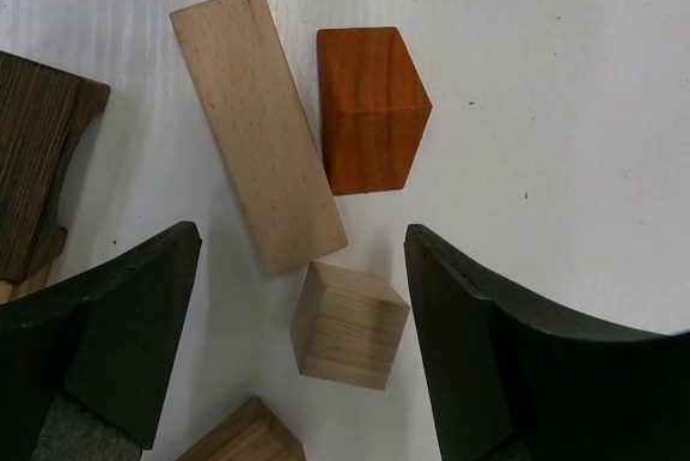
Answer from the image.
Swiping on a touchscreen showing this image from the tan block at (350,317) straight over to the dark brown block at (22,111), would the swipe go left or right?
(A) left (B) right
A
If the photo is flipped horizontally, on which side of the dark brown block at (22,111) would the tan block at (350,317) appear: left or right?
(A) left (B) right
A
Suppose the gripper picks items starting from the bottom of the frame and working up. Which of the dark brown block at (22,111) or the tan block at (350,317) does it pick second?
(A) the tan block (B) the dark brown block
B
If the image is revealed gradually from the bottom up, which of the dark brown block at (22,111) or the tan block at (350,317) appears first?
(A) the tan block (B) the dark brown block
A
